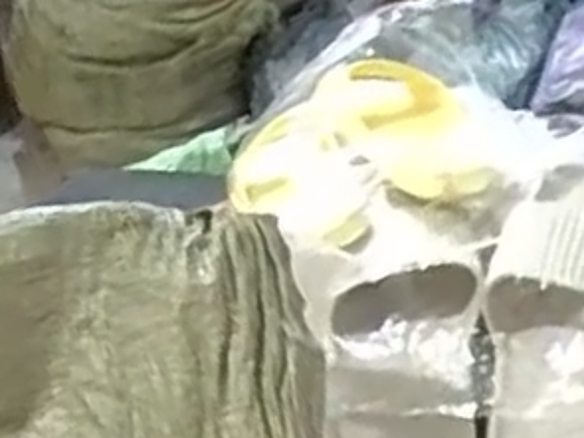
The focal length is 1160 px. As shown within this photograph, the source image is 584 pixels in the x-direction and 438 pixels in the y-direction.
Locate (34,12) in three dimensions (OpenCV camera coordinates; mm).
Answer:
(-497, -401, 2197)

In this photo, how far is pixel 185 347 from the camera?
0.60m

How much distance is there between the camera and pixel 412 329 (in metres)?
0.80

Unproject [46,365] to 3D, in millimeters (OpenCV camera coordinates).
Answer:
(-133, 80, 620)

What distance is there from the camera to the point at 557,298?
761 mm

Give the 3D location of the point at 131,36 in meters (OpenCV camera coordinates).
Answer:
(-0.304, -0.348, 2.184)

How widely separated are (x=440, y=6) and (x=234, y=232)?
0.43 metres

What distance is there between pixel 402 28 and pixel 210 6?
4.064ft

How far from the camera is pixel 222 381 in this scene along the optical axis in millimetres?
596

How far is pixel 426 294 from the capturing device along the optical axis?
80.0cm

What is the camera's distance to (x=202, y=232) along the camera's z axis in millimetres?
635

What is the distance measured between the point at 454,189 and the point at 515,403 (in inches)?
6.30

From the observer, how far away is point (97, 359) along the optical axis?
0.63m

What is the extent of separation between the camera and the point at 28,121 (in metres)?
2.31

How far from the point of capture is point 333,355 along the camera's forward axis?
789 mm

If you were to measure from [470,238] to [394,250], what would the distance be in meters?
0.05
